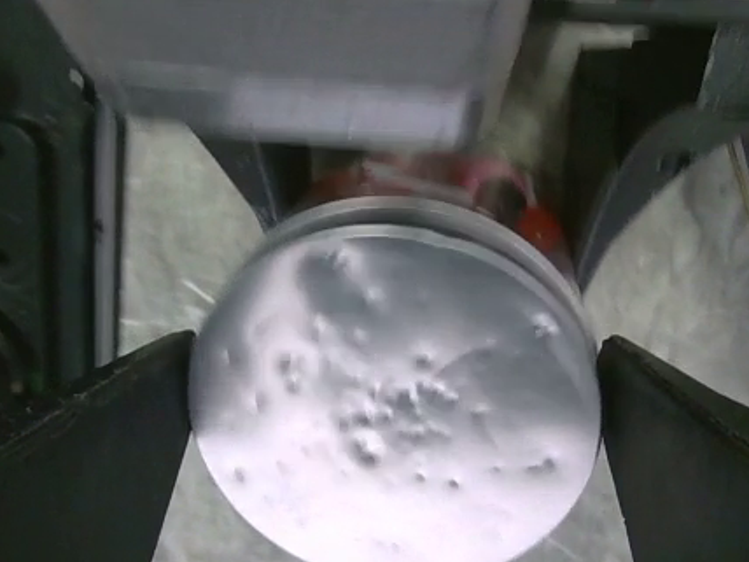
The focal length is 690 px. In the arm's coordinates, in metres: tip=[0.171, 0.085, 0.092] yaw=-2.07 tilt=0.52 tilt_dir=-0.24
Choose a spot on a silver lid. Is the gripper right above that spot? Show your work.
Silver lid: pixel (396, 405)
Where the gripper would land: (391, 351)
Gap right in the image ≈ 0.004 m
Gap up in the image ≈ -0.003 m
Image right, in the arm's axes = (cos(yaw), sin(yaw)) = (cos(-2.07), sin(-2.07)) = (-0.479, -0.878)
Image up, in the arm's axes = (-sin(yaw), cos(yaw)) = (0.878, -0.479)
Move = gap right × image right + gap up × image up = 0.004 × (-0.479, -0.878) + (-0.003) × (0.878, -0.479) = (-0.005, -0.002) m
Target = tip + move = (0.171, 0.085) + (-0.005, -0.002) = (0.166, 0.083) m
Distance to move = √((-0.005)² + (-0.002)²) = 0.005 m
Lined up (within 0.02 m)? 0.005 < 0.02, so yes
